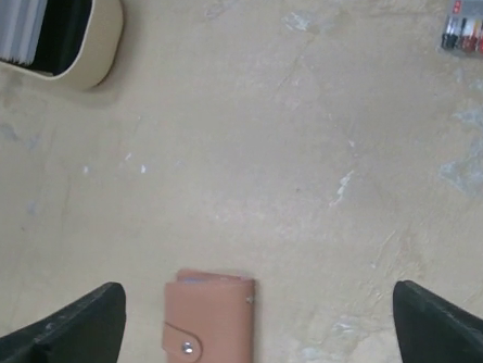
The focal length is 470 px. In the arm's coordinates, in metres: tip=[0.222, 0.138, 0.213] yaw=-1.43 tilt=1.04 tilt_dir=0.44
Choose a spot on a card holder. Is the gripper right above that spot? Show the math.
Card holder: pixel (207, 339)
Spot straight below the gripper: (388, 282)
Error right in the picture ~ -0.139 m
Error up in the picture ~ -0.045 m
Picture right, in the arm's axes = (cos(yaw), sin(yaw)) = (cos(-1.43), sin(-1.43)) = (0.140, -0.990)
Picture up, in the arm's axes = (-sin(yaw), cos(yaw)) = (0.990, 0.140)
Move = error right * picture right + error up * picture up = -0.139 * (0.140, -0.990) + (-0.045) * (0.990, 0.140) = (-0.064, 0.131) m
New position = tip + move = (0.222, 0.138) + (-0.064, 0.131) = (0.158, 0.269) m
Length of the move = sqrt((-0.064)**2 + 0.131**2) = 0.146 m
Lined up (within 0.02 m)? 0.146 >= 0.02, so no
